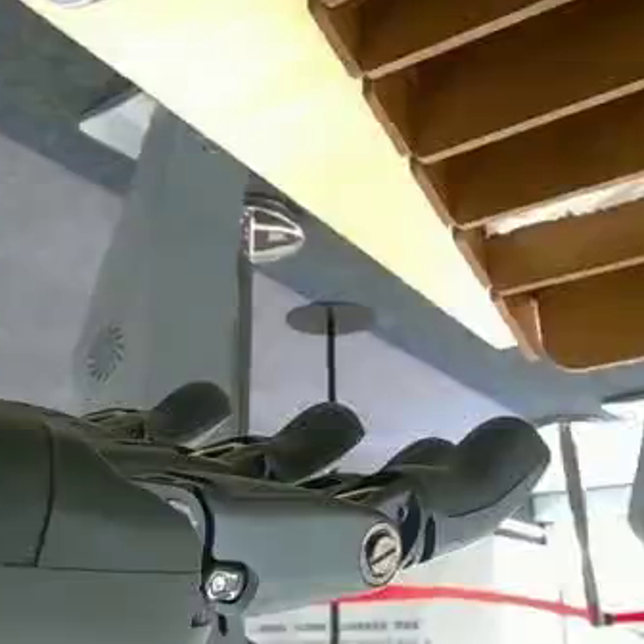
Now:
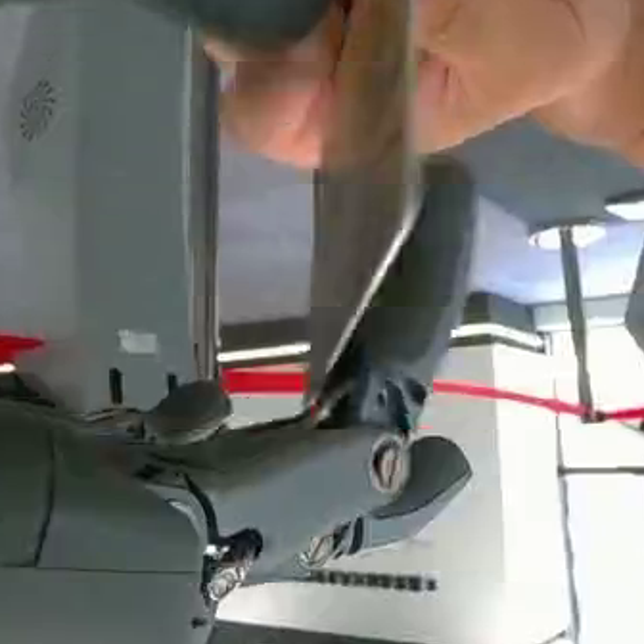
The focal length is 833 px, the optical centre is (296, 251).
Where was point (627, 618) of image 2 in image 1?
out of view
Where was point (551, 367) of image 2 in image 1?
[553, 561]
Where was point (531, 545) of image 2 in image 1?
out of view
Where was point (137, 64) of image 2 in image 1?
[194, 312]
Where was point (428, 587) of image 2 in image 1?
out of view
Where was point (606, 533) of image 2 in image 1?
out of view
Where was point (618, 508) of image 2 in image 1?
out of view
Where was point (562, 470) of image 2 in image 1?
out of view
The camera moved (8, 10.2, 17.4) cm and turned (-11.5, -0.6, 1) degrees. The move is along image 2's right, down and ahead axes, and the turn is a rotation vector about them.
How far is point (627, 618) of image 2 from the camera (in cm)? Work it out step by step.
Match in image 1: out of view, so can't triangulate
Estimated depth ≈ 501.3 cm
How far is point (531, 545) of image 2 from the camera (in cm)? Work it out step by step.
Match in image 1: out of view, so can't triangulate
Estimated depth ≈ 494.4 cm
